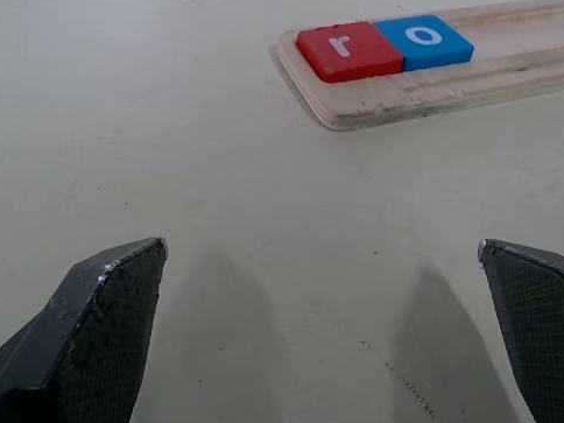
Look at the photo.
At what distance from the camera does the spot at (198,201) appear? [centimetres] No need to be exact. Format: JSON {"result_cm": 14}
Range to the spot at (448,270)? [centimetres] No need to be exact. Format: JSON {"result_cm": 12}
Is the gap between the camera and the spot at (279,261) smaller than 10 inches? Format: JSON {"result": true}
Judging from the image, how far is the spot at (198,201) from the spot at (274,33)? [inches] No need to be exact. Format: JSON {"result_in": 4}
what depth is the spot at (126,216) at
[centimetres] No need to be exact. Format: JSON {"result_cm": 13}
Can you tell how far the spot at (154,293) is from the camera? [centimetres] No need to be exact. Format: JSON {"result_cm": 10}
